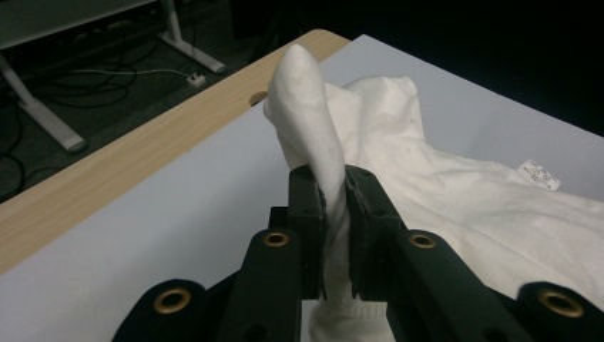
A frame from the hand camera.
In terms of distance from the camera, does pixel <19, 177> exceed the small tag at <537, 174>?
Yes.

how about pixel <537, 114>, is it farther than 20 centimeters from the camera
Yes.

